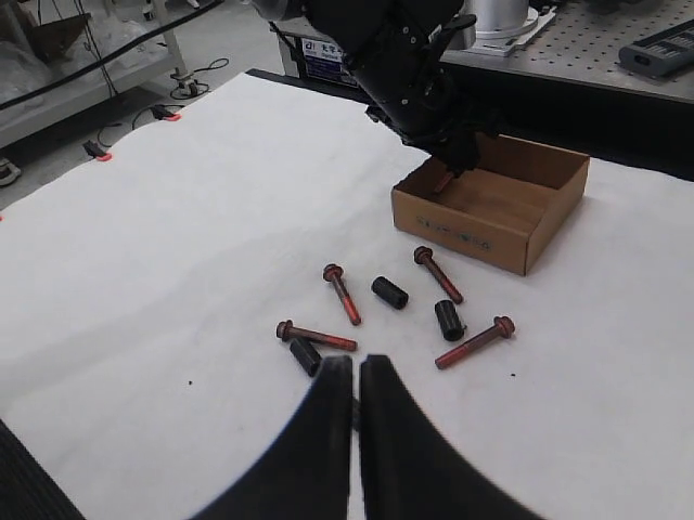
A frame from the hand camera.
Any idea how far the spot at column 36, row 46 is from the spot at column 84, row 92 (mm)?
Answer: 464
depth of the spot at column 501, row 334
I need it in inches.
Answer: 17.5
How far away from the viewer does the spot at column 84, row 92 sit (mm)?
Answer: 2365
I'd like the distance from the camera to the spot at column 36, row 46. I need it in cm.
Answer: 255.2
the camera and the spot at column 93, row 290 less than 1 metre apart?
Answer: yes
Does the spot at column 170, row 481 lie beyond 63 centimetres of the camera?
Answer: no
